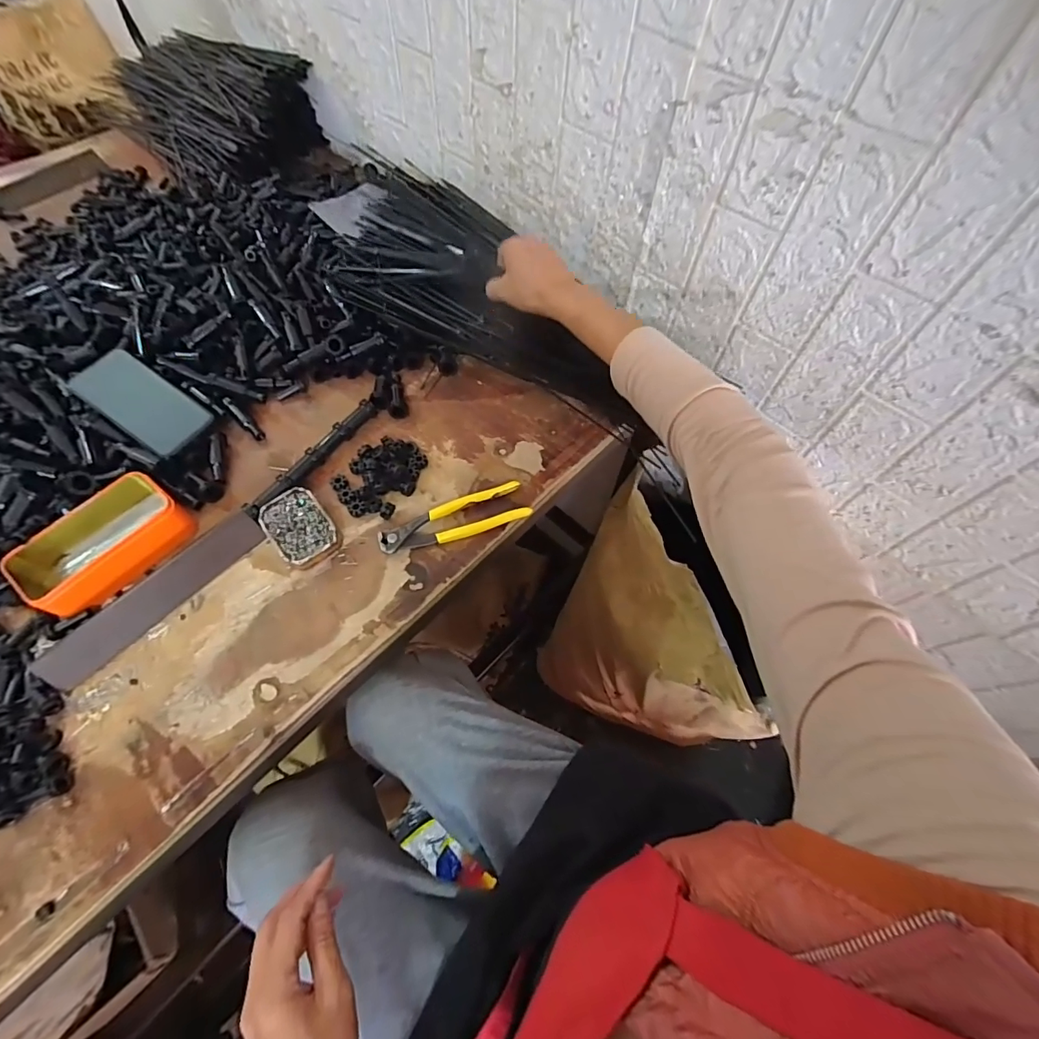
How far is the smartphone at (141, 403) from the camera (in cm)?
55.6
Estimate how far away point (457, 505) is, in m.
0.523
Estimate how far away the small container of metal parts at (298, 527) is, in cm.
51.7
